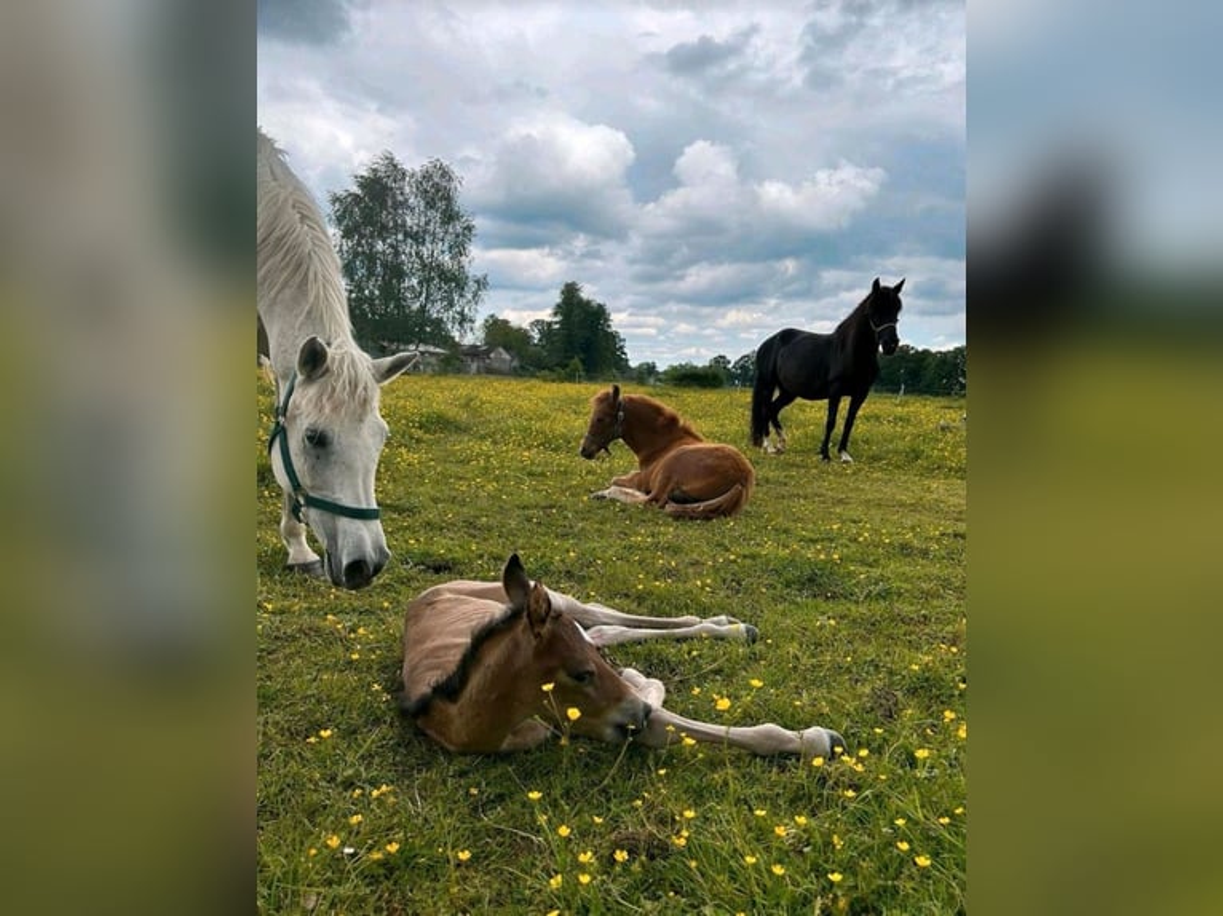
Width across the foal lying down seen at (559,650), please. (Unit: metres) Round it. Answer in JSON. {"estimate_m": 0.4}
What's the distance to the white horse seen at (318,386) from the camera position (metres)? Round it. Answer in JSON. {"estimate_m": 2.1}
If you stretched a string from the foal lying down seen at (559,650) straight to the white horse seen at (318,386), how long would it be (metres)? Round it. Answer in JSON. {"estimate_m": 1.0}
